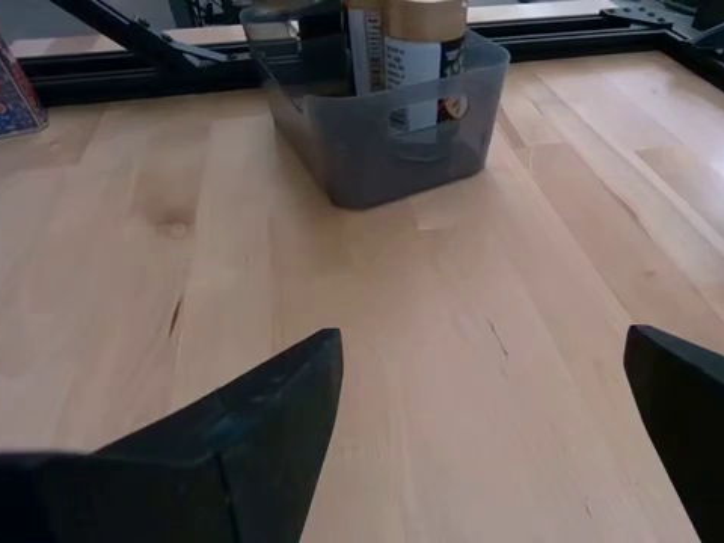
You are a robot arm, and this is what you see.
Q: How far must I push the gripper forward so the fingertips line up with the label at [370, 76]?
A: 272 millimetres or so.
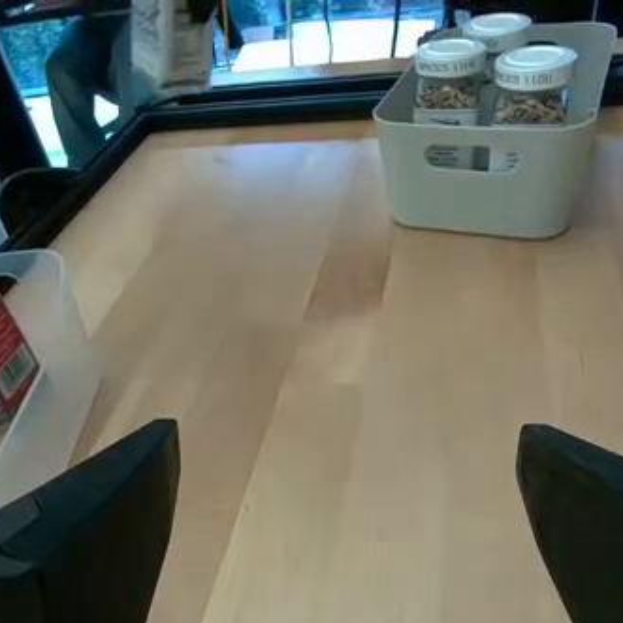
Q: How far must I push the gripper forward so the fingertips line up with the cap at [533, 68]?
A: 277 millimetres or so.
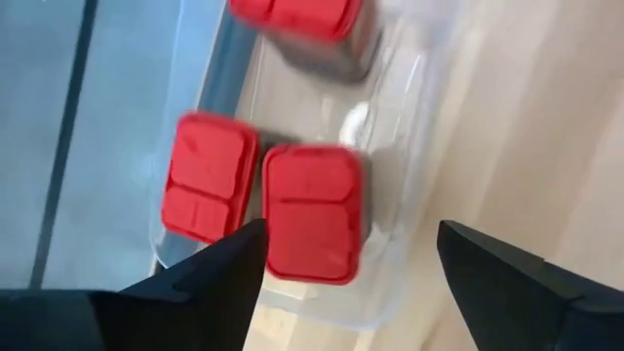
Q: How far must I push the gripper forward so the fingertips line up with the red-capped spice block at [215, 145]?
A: 47 millimetres or so.
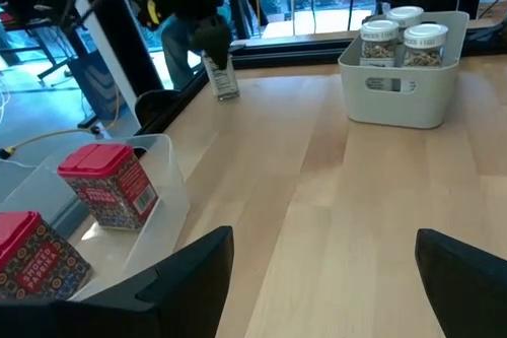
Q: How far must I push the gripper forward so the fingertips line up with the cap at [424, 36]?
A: 279 millimetres or so.
